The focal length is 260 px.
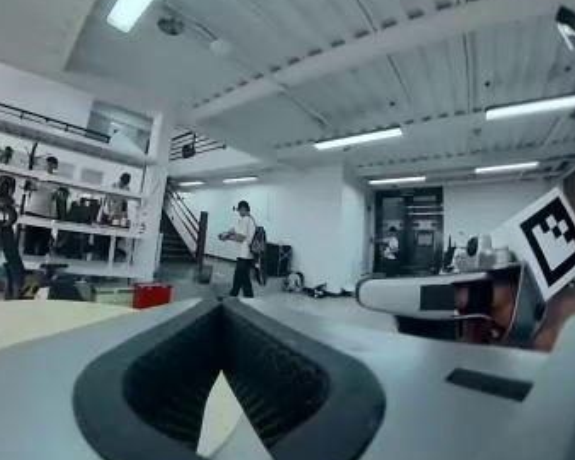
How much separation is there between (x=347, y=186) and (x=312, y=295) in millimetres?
2398

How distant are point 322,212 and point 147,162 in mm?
3906

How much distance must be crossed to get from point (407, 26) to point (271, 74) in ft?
4.472

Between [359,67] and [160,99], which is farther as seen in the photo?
[160,99]

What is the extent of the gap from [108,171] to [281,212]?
538.4 cm

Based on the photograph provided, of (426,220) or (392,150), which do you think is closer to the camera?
(392,150)

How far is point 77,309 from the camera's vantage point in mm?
872

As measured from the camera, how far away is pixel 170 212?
6.318 metres

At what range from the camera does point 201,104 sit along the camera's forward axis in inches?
122.69

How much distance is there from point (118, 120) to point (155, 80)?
6299 millimetres

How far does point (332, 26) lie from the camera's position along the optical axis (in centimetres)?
177.3

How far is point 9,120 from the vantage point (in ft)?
3.899

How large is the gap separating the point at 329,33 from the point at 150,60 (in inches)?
73.42

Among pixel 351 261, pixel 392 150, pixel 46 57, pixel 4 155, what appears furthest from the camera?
pixel 351 261

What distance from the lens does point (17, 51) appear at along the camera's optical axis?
49.70 inches

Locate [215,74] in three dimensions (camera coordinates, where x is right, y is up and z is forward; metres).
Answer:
(-0.739, 1.729, 2.434)

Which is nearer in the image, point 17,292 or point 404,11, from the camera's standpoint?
point 17,292

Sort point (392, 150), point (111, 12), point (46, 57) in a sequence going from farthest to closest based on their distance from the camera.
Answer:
point (392, 150)
point (46, 57)
point (111, 12)

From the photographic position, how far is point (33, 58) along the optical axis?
1422 mm

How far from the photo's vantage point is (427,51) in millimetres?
2031

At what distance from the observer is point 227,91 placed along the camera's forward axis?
2805 millimetres

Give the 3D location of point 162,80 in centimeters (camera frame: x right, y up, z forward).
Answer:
(-145.0, 179.2, 249.1)

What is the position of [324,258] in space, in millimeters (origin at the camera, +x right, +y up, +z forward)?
(772, -594, 5650)
